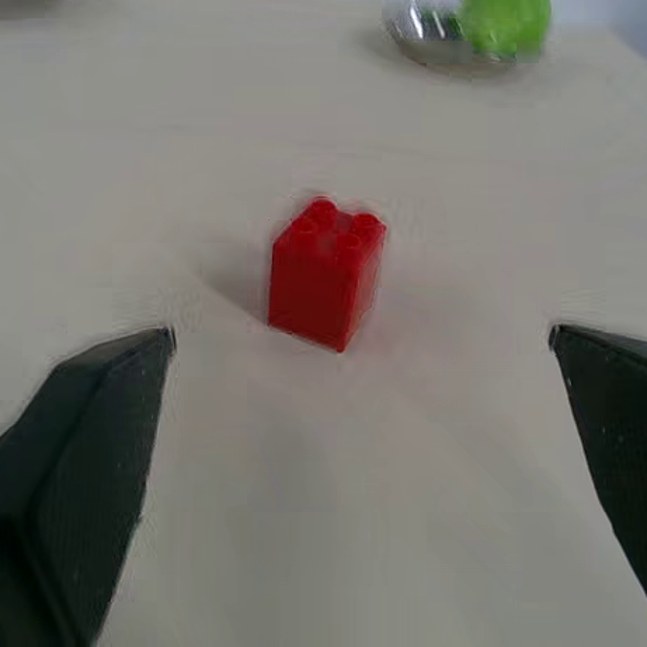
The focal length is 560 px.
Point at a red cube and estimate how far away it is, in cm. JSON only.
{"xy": [326, 274], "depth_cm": 18.2}
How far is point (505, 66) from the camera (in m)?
0.496
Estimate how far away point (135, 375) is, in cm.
8.3
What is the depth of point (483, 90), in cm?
45.0
